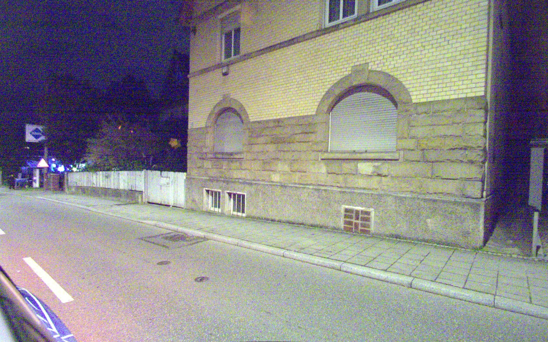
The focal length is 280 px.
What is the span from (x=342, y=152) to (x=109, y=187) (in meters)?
14.4

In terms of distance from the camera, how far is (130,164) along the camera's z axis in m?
15.9

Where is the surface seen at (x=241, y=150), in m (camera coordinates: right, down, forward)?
(-0.93, -0.61, 9.30)

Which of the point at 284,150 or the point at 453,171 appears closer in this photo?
the point at 453,171

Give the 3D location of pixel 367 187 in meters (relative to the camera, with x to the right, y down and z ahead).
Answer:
(2.16, 0.39, 6.28)

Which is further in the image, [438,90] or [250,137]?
[250,137]

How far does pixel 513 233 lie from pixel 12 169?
49.1 meters

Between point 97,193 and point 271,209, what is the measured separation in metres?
13.7

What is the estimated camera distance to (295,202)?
24.5 feet

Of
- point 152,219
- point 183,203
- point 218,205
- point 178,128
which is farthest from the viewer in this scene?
point 178,128

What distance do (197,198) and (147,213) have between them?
6.16 feet

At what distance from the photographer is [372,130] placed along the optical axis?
6.42 metres

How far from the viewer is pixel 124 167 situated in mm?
16183

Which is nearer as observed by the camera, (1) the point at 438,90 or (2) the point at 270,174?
(1) the point at 438,90

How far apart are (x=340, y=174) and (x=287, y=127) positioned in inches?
78.7

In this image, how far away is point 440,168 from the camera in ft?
17.6

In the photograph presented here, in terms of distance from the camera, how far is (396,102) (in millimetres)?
6114

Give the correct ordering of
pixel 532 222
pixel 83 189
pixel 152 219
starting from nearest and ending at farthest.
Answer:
1. pixel 532 222
2. pixel 152 219
3. pixel 83 189

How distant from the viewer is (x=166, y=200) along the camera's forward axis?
1204 cm

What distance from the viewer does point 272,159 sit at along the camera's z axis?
815 cm

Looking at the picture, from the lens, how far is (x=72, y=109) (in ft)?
89.5

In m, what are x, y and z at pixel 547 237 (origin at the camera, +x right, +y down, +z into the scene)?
(5.36, 1.26, 5.49)

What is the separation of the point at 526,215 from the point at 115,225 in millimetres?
11469
